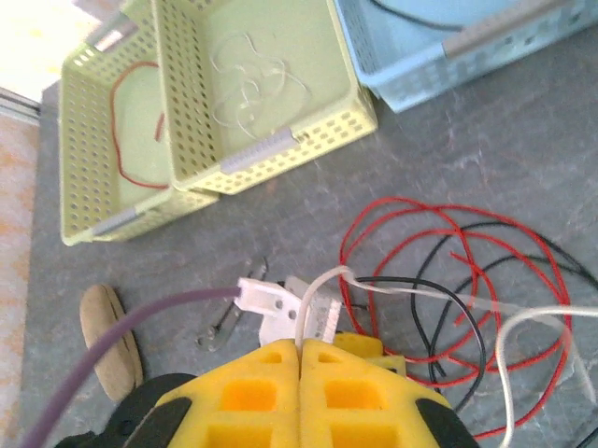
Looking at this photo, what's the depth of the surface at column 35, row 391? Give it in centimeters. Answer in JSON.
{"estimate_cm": 59.0}
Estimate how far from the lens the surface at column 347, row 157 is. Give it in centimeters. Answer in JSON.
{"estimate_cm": 37.4}
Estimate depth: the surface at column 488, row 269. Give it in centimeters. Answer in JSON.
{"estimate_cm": 29.4}
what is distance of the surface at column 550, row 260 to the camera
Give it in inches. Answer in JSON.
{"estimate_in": 10.6}
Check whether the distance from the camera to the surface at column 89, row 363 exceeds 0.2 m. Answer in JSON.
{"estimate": false}
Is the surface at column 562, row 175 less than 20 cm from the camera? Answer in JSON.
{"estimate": false}
